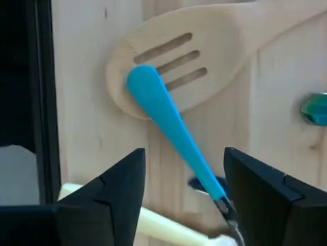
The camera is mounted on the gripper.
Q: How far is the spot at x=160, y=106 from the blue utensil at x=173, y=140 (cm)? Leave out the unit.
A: 2.4
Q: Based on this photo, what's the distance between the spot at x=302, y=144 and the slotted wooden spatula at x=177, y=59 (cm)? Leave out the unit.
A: 9.6
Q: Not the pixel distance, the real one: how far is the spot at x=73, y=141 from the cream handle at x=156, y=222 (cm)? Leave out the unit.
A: 8.4
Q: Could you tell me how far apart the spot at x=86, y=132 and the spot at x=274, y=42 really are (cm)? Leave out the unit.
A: 14.0
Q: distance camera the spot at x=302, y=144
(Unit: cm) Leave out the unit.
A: 13.8
